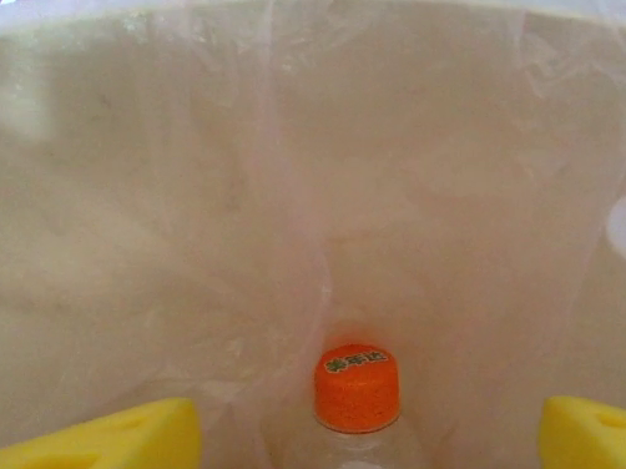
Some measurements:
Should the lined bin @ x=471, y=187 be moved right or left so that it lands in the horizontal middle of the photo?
left
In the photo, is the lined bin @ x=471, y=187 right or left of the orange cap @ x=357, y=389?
right
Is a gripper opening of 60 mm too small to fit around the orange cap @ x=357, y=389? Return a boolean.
False
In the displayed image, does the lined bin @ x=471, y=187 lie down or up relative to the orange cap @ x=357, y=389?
up
